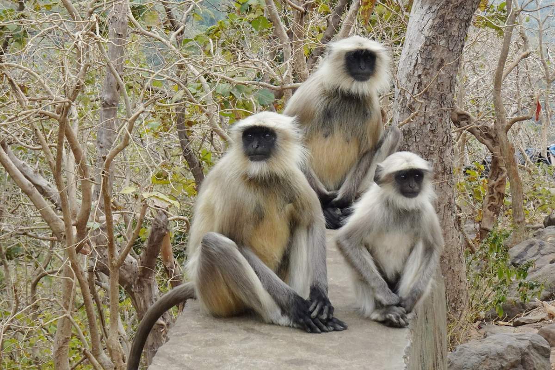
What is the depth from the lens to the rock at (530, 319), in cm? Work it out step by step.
Opposite edges: (512, 323), (547, 316)
Physical size across the line of sight: about 35.7 cm
Apparent size = sqrt((547 - 512)^2 + (323 - 316)^2) = 36 px
Focal length: about 650 px
Distance from the camera = focal length * physical size / apparent size = 650 * 35.7 / 36 = 644.6 cm
